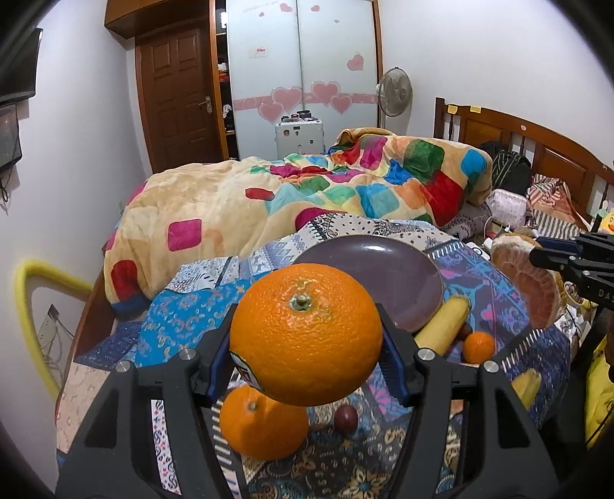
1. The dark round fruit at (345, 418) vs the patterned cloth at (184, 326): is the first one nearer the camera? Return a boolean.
True
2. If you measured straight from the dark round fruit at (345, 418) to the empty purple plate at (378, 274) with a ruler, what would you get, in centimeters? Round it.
I get 19cm.
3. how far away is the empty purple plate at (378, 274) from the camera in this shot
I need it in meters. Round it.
Approximately 0.30m.
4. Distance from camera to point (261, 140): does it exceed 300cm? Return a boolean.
False
